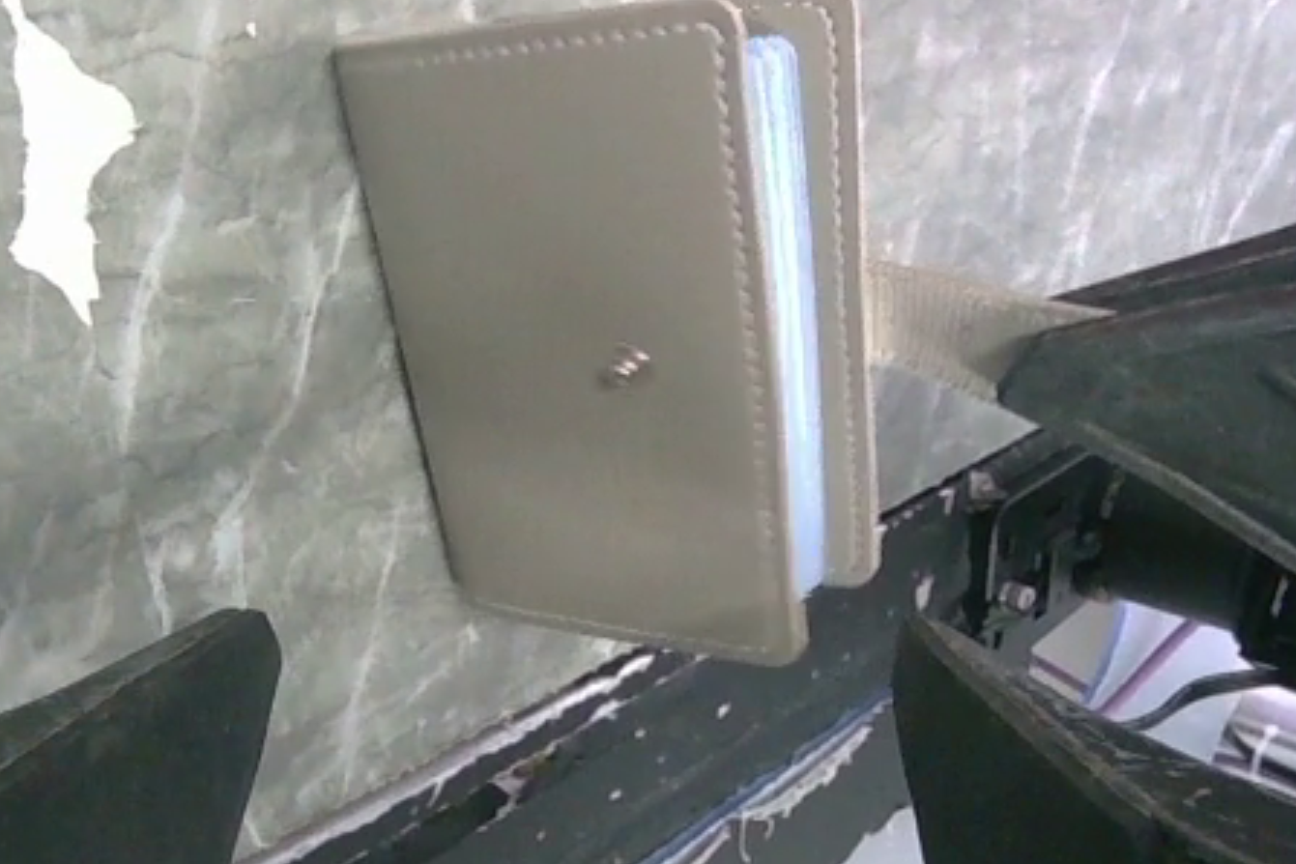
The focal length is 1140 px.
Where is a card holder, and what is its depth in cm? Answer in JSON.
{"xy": [616, 216], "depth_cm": 17.1}
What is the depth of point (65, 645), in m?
0.176
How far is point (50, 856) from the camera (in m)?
0.089
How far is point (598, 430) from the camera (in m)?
0.192
